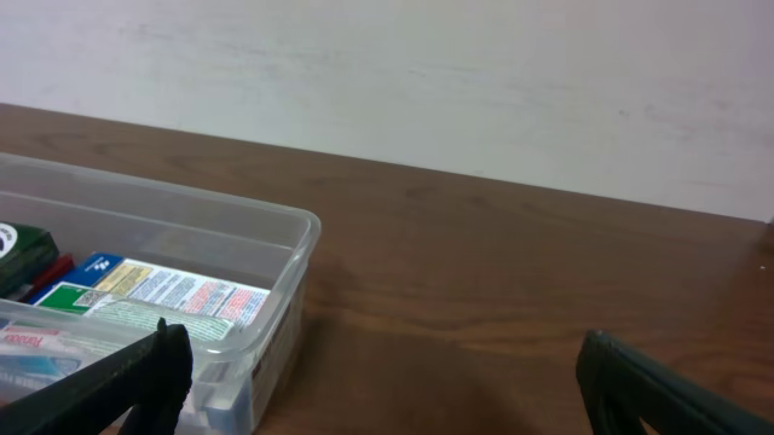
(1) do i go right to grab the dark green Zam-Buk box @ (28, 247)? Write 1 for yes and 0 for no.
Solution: 0
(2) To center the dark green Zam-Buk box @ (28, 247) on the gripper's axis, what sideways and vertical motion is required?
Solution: left by 24.0 centimetres and down by 5.7 centimetres
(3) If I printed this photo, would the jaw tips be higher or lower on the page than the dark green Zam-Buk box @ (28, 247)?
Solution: lower
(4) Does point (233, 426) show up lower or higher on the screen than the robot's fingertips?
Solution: lower
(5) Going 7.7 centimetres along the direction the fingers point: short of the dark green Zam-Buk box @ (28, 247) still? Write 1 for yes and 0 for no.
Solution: 1
